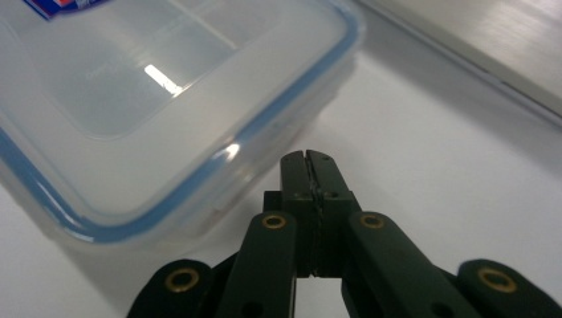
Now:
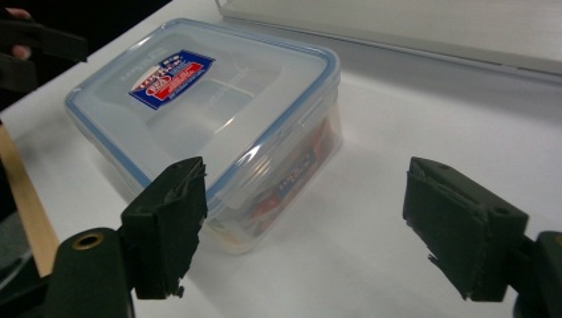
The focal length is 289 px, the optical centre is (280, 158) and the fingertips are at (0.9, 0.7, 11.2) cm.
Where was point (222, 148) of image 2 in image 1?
[178, 131]
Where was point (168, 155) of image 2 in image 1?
[76, 123]
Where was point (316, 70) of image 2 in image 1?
[331, 33]
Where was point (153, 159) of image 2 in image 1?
[41, 124]
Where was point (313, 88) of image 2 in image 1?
[327, 61]
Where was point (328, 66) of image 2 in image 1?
[348, 33]
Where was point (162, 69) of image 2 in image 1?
out of view
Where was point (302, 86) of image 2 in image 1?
[312, 54]
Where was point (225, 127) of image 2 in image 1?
[186, 93]
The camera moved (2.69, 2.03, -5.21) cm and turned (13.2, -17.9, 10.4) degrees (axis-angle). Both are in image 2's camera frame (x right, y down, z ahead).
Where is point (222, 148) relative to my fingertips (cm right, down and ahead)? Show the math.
Same point in image 1: (178, 131)
Lens distortion: small
With the camera's turn undone = (178, 131) rotated by (-13.2, 17.9, -10.4) degrees = (275, 208)
Disparity in y = 208 − 148 = 60 px
Pixels from centre = 208 − 158 = 50 px
Depth = (focal length × move down − pixels from centre × move ahead) ÷ disparity = (289 × 2.03 − 50 × (-5.21)) ÷ 60 = (586.67 − (-260.5)) ÷ 60 = 847.17 ÷ 60 = 14.1 cm
Right of the camera = (x − centre x) × depth ÷ focal length = (222 − 280) × 14.1 ÷ 289 = -2.8 cm
Down from the camera = (y − centre y) × depth ÷ focal length = (148 − 158) × 14.1 ÷ 289 = -0.5 cm
From the fingertips = (right, down, depth) − fingertips = (-2.8, -0.5, 14.1) − (0.9, 0.7, 11.2) = (-3.7, -1.2, 2.9) cm
Is that point where the fingertips would close? no
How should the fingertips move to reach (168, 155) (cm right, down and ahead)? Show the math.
Same point in image 1: (76, 123)
Lens distortion: small
With the camera's turn undone = (76, 123) rotated by (-13.2, 17.9, -10.4) degrees = (191, 215)
Disparity in y = 215 − 155 = 60 px
Pixels from centre = 215 − 158 = 57 px
Depth = (focal length × move down − pixels from centre × move ahead) ÷ disparity = (289 × 2.03 − 57 × (-5.21)) ÷ 60 = (586.67 − (-296.97)) ÷ 60 = 883.64 ÷ 60 = 14.7 cm
Right of the camera = (x − centre x) × depth ÷ focal length = (168 − 280) × 14.7 ÷ 289 = -5.7 cm
Down from the camera = (y − centre y) × depth ÷ focal length = (155 − 158) × 14.7 ÷ 289 = -0.2 cm
From the fingertips = (right, down, depth) − fingertips = (-5.7, -0.2, 14.7) − (0.9, 0.7, 11.2) = (-6.6, -0.9, 3.5) cm
Is that point where the fingertips would close? no
